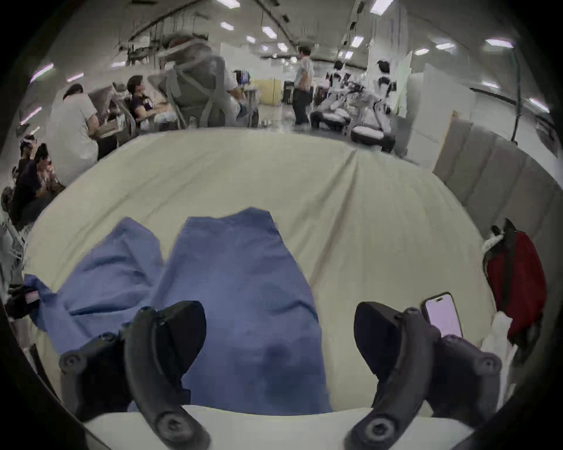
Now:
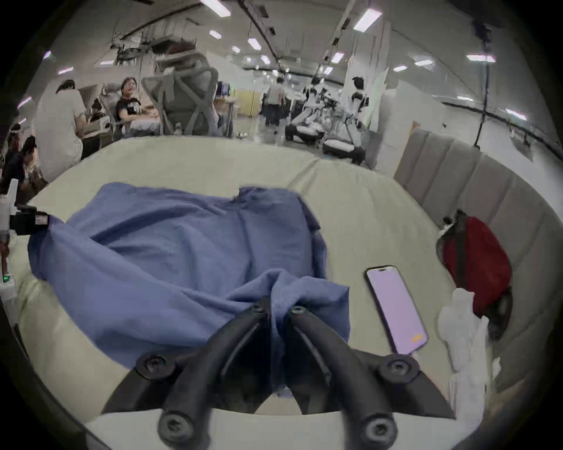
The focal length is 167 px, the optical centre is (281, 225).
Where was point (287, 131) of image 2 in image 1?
[312, 118]
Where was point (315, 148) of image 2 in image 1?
[342, 135]
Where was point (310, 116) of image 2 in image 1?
[335, 102]
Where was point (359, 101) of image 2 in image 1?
[386, 86]
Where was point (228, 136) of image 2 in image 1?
[252, 125]
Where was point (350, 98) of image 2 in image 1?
[376, 83]
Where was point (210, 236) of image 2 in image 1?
[240, 266]
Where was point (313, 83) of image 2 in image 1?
[336, 68]
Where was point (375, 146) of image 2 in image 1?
[405, 132]
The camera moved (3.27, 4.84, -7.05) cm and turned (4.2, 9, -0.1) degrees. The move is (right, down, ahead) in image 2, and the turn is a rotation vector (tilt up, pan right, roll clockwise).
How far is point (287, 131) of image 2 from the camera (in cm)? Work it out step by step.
In image 1: (312, 118)
Lens distortion: too large to triangulate
Depth ≈ 309.4 cm
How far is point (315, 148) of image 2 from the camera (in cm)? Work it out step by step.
In image 1: (342, 135)
Lens distortion: too large to triangulate
Depth ≈ 305.7 cm
